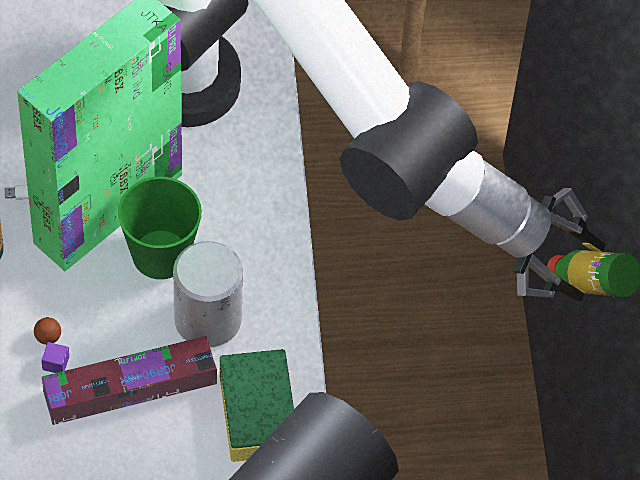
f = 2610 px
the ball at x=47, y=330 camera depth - 2.81 m
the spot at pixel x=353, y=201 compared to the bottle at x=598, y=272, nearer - The bottle at x=598, y=272
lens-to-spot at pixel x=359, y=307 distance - 3.72 m
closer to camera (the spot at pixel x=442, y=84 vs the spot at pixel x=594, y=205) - The spot at pixel x=594, y=205
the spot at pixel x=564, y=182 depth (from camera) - 3.34 m
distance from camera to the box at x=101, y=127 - 2.72 m
